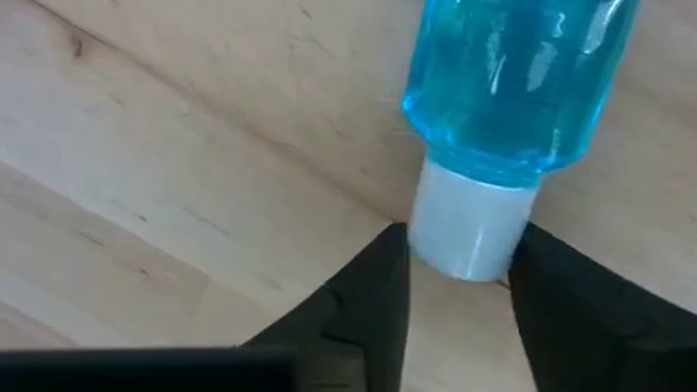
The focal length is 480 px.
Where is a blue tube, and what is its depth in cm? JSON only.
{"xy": [543, 24], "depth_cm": 7.7}
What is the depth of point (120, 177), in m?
0.123
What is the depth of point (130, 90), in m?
0.115
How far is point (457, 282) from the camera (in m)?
0.115
